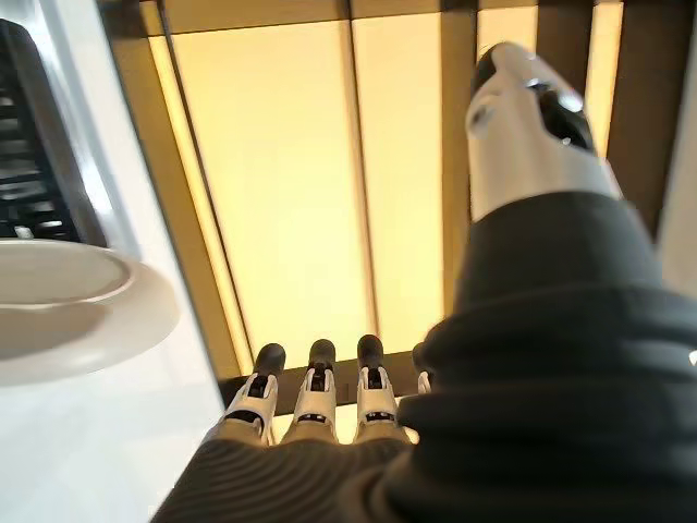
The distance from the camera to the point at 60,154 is 12 in.
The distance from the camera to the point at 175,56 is 17 in.
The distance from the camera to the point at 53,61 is 13 in.
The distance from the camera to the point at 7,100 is 11 in.
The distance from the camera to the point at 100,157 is 14 in.
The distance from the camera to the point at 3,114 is 11 in.
